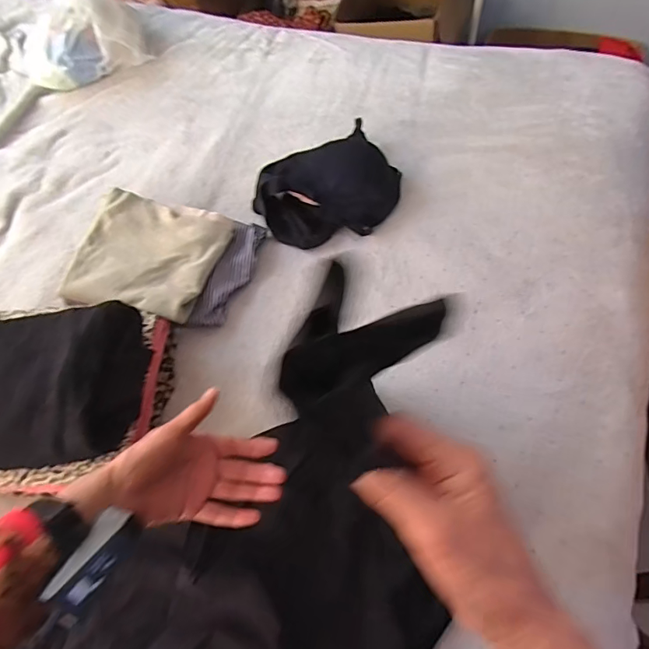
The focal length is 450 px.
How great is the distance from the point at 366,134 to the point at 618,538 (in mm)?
630

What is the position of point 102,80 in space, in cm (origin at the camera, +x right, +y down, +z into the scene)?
(-41.6, -45.7, 85.0)

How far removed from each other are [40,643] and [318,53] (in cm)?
95.7

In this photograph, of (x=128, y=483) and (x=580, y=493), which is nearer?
(x=128, y=483)

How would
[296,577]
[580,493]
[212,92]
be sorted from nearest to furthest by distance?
[296,577] → [580,493] → [212,92]

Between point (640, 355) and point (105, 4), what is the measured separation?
41.21 inches

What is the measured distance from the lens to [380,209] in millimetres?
645

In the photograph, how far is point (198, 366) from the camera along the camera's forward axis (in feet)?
1.853

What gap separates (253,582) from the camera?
0.426 metres

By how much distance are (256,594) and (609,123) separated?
81.8 cm

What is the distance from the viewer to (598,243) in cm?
61.0

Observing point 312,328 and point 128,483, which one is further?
point 128,483

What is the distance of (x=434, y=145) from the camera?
0.718 meters

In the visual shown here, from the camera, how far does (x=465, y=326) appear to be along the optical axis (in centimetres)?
56.7

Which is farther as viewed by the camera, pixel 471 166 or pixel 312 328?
pixel 471 166

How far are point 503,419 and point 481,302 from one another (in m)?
0.151

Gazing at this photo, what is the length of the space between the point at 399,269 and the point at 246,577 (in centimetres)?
40.6

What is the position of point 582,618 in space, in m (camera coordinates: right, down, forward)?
(0.241, 0.274, 0.423)

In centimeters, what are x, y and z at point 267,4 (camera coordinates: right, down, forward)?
(-17.8, -99.7, 141.4)

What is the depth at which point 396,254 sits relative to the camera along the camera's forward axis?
0.629 m

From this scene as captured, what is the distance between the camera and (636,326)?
1.865 ft

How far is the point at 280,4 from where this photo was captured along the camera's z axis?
4.639 feet

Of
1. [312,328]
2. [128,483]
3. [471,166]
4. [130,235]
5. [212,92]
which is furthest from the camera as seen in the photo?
[212,92]
